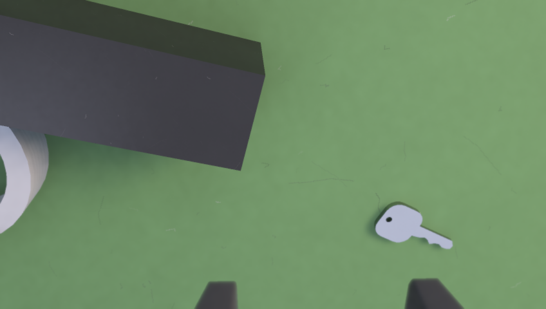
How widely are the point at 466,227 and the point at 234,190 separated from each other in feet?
0.495

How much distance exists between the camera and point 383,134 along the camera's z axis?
253 mm

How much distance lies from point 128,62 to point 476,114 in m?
0.186

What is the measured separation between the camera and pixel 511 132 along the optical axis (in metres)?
0.258

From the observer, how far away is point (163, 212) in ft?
0.883

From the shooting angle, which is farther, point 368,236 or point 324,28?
point 368,236

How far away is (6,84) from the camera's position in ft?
0.573

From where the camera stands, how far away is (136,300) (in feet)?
0.989

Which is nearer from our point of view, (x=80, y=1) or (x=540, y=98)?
(x=80, y=1)

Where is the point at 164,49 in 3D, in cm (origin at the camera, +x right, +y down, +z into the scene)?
(-4.2, -4.1, 17.6)

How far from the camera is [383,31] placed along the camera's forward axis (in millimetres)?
225

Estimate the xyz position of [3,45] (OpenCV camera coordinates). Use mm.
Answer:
(-100, -41, 167)

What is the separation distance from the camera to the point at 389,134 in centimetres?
25.3

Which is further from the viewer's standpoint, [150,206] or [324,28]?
[150,206]

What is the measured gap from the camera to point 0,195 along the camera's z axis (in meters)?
0.257

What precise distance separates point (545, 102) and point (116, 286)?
0.282 metres
